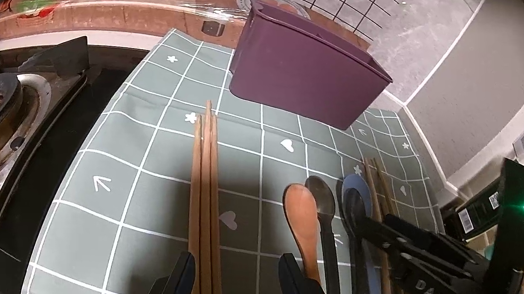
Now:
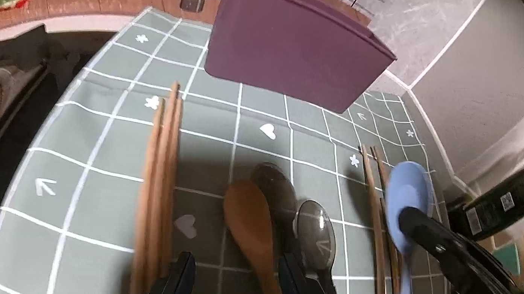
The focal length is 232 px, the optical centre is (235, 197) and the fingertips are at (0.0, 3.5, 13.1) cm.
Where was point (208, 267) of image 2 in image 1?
[248, 253]
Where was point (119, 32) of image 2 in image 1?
[151, 51]
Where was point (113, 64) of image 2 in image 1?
[149, 80]
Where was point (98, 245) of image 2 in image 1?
[154, 235]
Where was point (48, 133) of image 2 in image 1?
[98, 137]
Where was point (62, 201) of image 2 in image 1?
[117, 197]
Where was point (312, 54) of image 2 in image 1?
[322, 80]
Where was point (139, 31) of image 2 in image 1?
[168, 51]
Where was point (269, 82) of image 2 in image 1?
[285, 104]
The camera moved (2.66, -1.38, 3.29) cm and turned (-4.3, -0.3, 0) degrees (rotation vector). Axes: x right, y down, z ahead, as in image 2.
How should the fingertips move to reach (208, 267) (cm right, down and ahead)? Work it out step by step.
In image 1: (248, 253)
Lens distortion: small
With the camera's turn undone = (248, 253) rotated by (4.3, 0.3, 0) degrees = (249, 235)
Shift in x = 249 - 208 = 41 px
Pixels from centre = 249 - 235 = 14 px
Depth = (focal length × move right - pixels from centre × move ahead) / shift = (232 × 2.66 - 14 × 3.29) / 41 = (617.12 - 46.06) / 41 = 571.06 / 41 = 13.9 cm
Right of the camera ≈ -1.7 cm
Down from the camera ≈ 4.4 cm
From the fingertips = (right, down, depth) - fingertips = (-1.7, 4.4, 13.9) - (0.0, 3.5, 13.1) = (-1.7, 0.9, 0.8) cm
Between the fingers? maybe
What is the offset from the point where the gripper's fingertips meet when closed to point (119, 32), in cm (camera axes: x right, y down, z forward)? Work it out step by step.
In image 1: (151, 51)
Lens distortion: too large to triangulate
Depth by eye ≈ 18.8 cm
Right of the camera ≈ -13.1 cm
Down from the camera ≈ -18.7 cm
From the fingertips = (right, down, depth) - fingertips = (-13.1, -18.7, 18.8) - (0.0, 3.5, 13.1) = (-13.1, -22.2, 5.7) cm
Between the fingers? no
